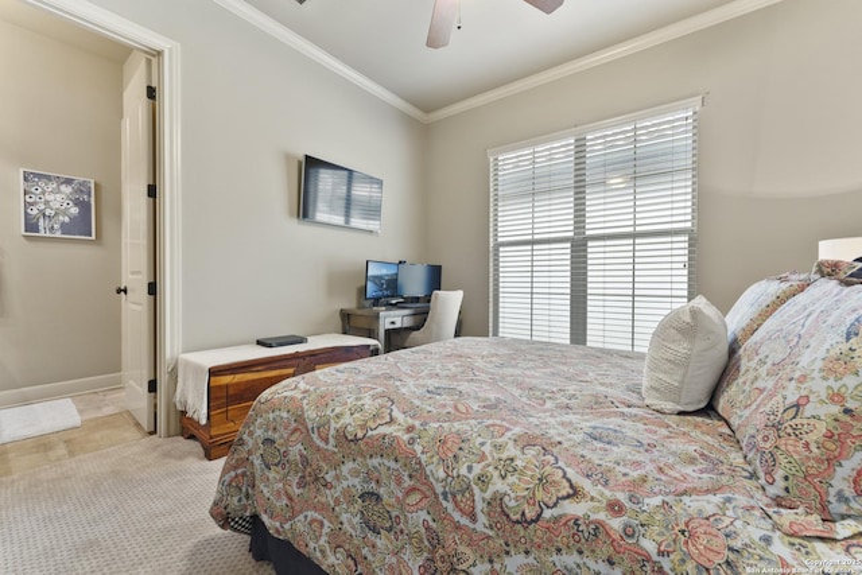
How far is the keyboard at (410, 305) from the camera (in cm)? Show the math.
Endpoints: (395, 305), (429, 306)
Actual size ≈ 36.1 cm
Size in pixels = √((429 − 395)² + (306 − 305)²) = 34 px
Focal length ≈ 360 px
Depth = focal length × actual size / size in pixels = 360 × 36.1 / 34 = 382.2 cm
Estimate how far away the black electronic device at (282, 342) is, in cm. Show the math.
Endpoints: (256, 344), (307, 338)
Actual size ≈ 37.4 cm
Size in pixels = √((307 − 256)² + (344 − 338)²) = 51 px
Depth = focal length × actual size / size in pixels = 360 × 37.4 / 51 = 264.0 cm
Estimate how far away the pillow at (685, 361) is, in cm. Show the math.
Endpoints: (704, 297), (665, 413)
Actual size ≈ 34.1 cm
Size in pixels = √((704 − 665)² + (413 − 297)²) = 122 px
Depth = focal length × actual size / size in pixels = 360 × 34.1 / 122 = 100.6 cm
